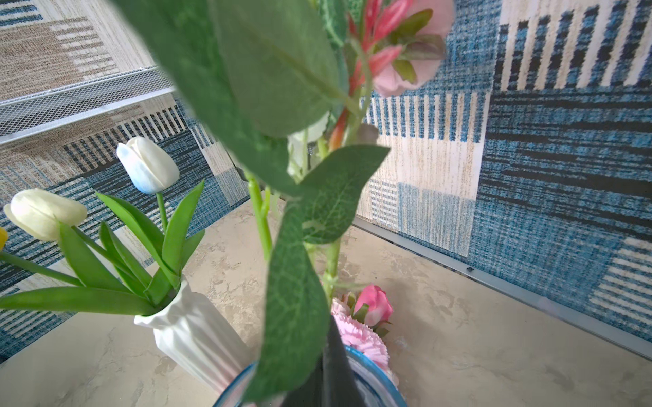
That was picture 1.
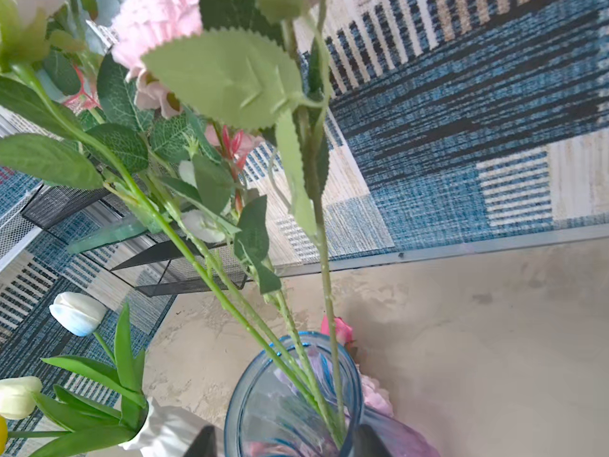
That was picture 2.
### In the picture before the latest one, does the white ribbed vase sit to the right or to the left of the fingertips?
left

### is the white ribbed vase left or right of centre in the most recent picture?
left

